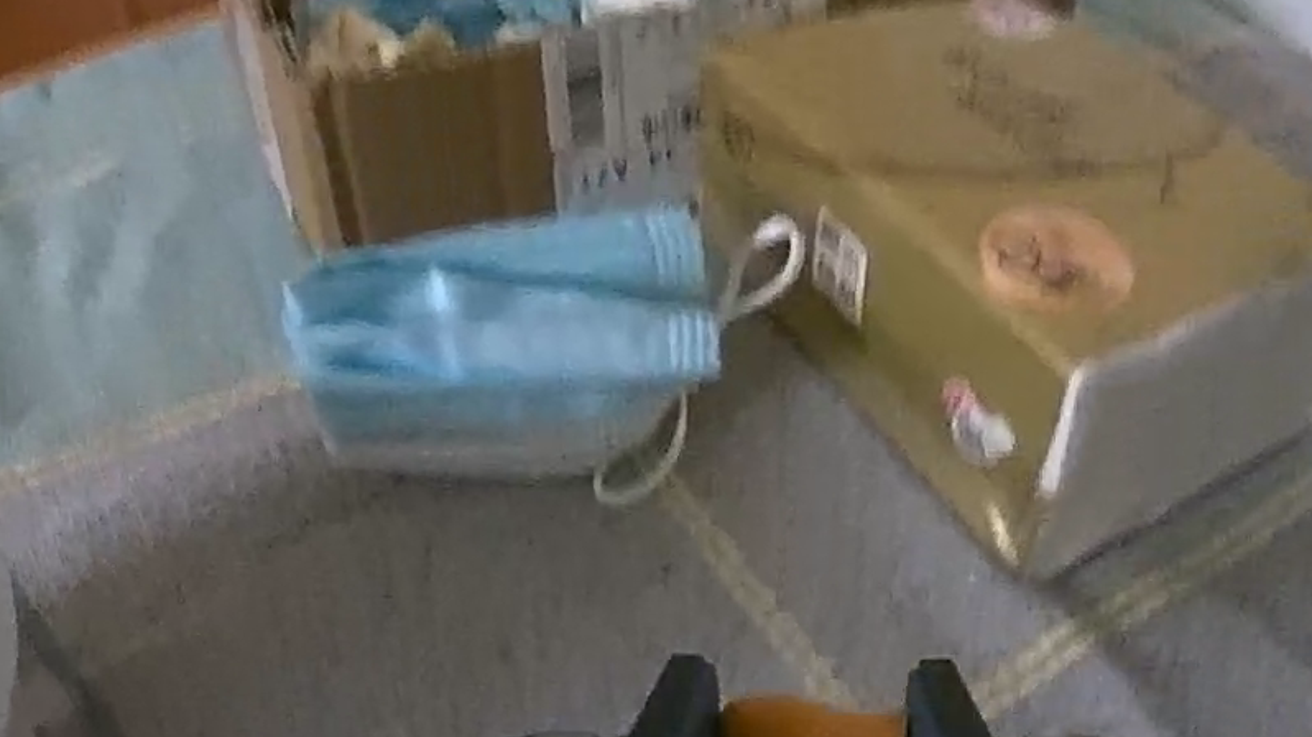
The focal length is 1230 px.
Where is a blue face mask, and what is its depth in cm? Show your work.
Pixel: (522, 349)
Opposite edges: (291, 352), (719, 352)
Apparent span = 719 - 291 = 428 px
Real span: about 8.0 cm
Distance = focal length * real span / apparent span = 1230 * 8.0 / 428 = 23.0 cm
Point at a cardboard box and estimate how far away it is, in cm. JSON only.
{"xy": [1071, 290], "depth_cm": 21.5}
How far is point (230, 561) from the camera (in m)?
0.231
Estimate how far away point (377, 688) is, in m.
0.214
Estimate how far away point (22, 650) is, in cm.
17.2
